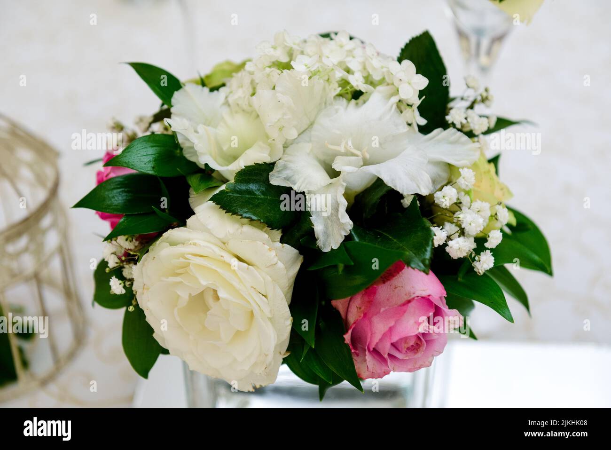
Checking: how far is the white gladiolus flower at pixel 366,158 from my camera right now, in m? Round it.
It's 0.37 metres away.

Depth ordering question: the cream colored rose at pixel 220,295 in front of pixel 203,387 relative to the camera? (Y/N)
Y

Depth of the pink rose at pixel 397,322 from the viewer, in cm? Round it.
The depth is 38 centimetres.

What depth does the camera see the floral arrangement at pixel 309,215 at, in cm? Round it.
Approximately 37 centimetres.

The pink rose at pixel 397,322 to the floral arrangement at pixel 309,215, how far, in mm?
Looks like 60 millimetres.

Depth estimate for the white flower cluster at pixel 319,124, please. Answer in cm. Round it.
It's about 38 centimetres away.

